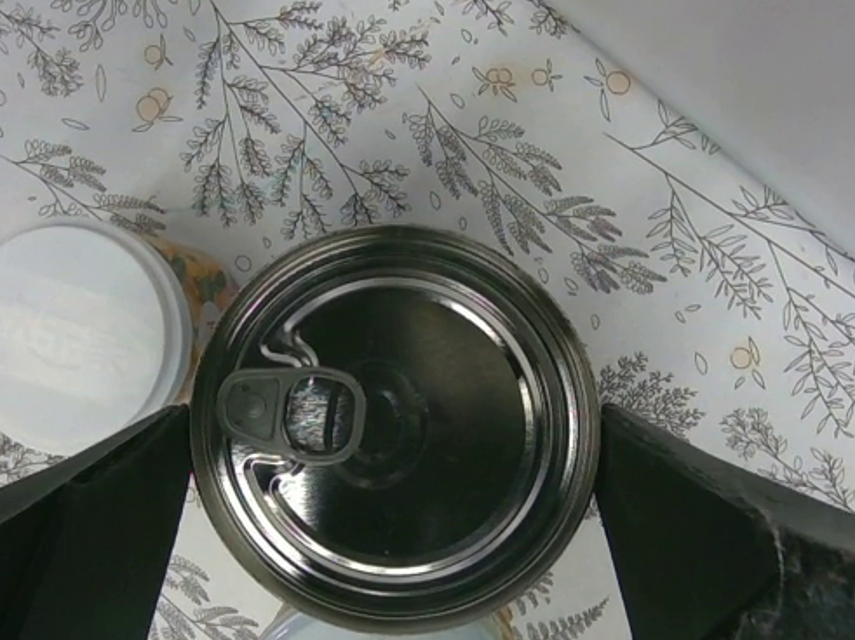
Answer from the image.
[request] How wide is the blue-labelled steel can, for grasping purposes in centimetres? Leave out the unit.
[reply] 8.4
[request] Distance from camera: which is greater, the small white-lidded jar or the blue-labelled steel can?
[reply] small white-lidded jar
